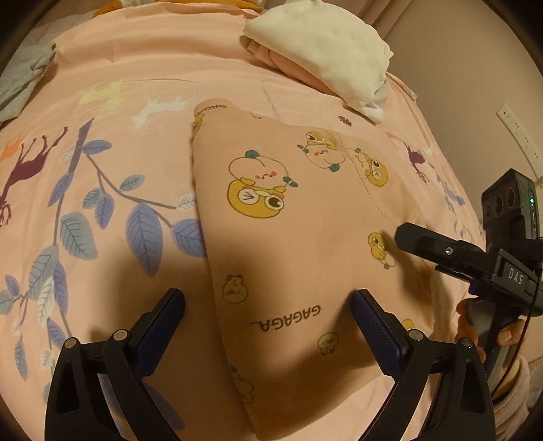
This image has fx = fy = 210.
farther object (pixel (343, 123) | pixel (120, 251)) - pixel (343, 123)
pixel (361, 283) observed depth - 111 millimeters
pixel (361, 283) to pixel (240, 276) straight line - 69 millimeters
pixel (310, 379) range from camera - 91 millimeters
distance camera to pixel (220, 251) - 100 millimeters
